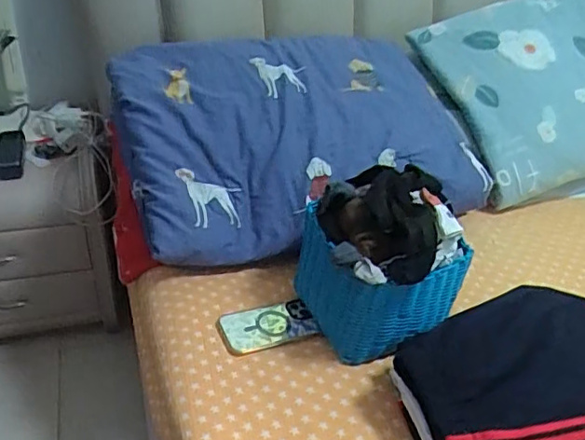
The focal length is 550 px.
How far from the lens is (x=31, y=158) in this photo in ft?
4.29

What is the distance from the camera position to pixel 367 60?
1210mm

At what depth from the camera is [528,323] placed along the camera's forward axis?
77.7 centimetres

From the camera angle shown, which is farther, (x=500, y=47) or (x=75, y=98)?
(x=75, y=98)

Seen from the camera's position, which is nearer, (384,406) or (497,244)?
(384,406)

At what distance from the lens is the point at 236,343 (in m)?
0.83

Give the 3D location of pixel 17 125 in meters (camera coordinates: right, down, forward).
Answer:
(-0.734, -0.252, 1.471)

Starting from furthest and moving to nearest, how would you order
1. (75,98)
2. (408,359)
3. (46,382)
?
(75,98), (46,382), (408,359)

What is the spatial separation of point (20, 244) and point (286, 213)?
678mm

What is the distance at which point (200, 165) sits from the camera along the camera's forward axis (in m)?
1.02

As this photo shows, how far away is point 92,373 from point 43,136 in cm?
66.9

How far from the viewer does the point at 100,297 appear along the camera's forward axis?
1400 millimetres

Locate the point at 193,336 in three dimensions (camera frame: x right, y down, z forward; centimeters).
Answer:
(-15.1, 17.7, 84.0)

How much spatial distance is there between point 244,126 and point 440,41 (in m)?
0.58

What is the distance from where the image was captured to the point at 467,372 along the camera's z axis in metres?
0.71

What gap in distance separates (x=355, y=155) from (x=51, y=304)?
86.7cm

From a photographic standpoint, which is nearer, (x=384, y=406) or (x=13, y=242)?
(x=384, y=406)

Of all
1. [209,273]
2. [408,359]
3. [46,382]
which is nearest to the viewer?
[408,359]

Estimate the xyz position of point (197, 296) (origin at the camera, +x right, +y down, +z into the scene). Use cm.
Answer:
(-15.7, 12.6, 90.8)

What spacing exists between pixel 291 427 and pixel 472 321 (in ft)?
0.96

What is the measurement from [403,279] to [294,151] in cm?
37.9

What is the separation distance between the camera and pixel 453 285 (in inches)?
32.83

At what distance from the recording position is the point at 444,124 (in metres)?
1.15
